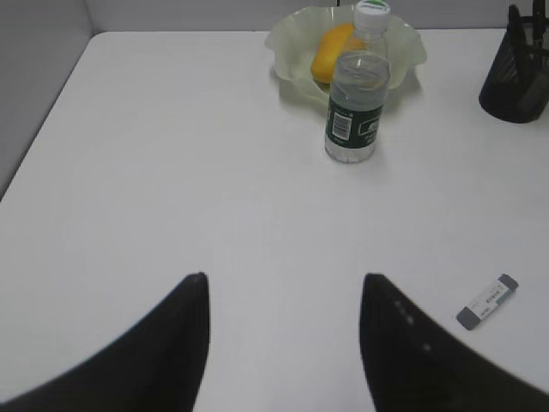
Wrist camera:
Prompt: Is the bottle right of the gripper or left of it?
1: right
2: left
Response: 1: right

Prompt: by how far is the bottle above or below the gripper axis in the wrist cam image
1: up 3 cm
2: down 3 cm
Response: 1: up 3 cm

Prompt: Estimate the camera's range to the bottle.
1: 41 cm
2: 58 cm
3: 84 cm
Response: 1: 41 cm

